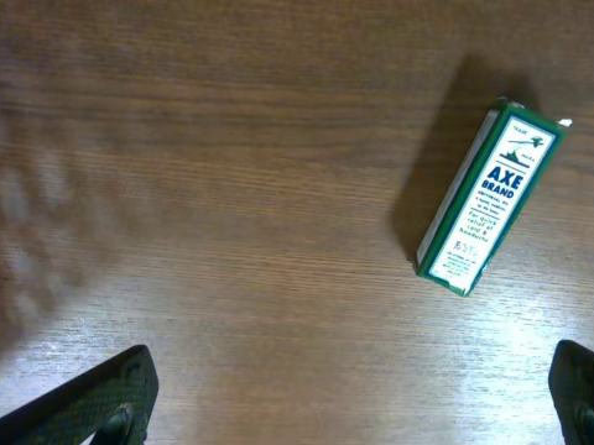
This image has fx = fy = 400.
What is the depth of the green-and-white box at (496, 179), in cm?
18.7
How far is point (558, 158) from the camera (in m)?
0.211
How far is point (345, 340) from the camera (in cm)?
24.5
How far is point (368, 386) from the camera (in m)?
0.258
